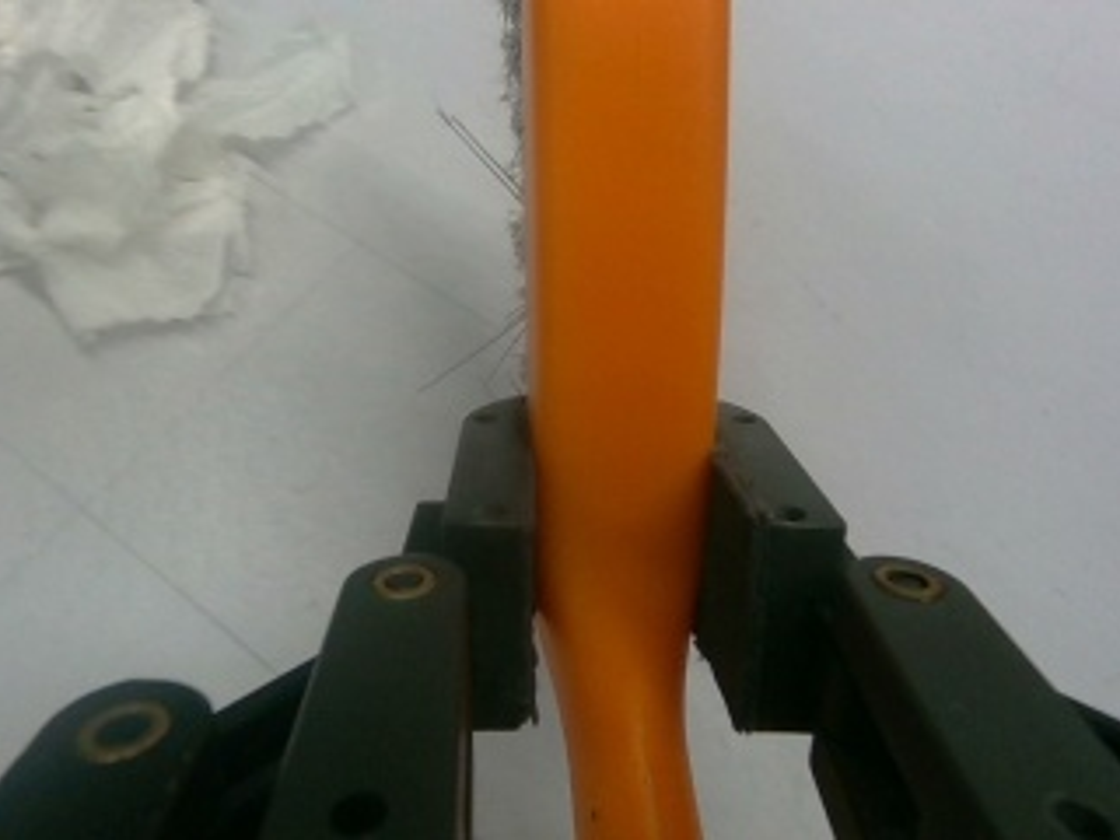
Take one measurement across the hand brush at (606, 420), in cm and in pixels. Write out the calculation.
Real size ≈ 2.2 cm
Edges: (530, 420), (715, 420)
Apparent size = 715 − 530 = 185 px
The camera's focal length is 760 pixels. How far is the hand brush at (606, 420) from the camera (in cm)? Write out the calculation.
Depth = focal length × real size ÷ apparent size = 760 × 2.2 ÷ 185 = 9.0 cm
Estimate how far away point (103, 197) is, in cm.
19.3
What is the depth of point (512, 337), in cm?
18.8
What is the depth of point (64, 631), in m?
0.153
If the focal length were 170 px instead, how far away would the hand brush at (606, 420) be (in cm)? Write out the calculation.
Depth = focal length × real size ÷ apparent size = 170 × 2.2 ÷ 185 = 2.0 cm
